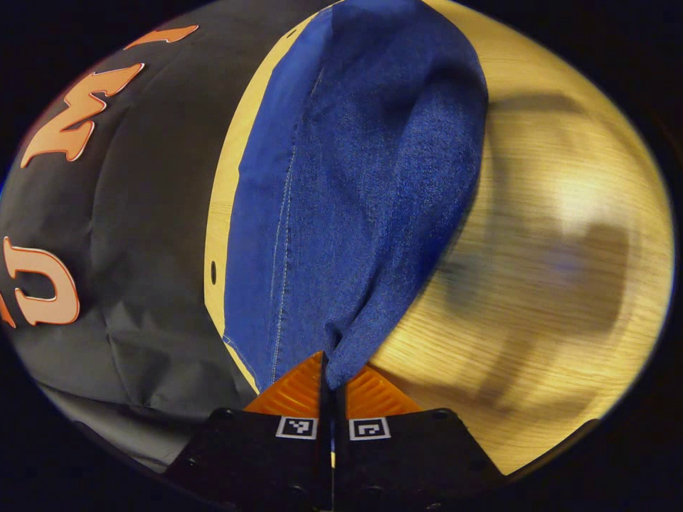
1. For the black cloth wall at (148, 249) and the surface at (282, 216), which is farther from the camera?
Probably the black cloth wall at (148, 249).
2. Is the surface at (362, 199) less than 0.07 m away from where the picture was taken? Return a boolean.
False
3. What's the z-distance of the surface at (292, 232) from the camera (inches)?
7.1 in or so.
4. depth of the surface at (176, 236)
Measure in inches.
Depth: 21.8 in.
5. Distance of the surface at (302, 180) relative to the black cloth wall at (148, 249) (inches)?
I get 24.0 in.
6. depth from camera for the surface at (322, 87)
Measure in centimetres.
About 14.1 cm.
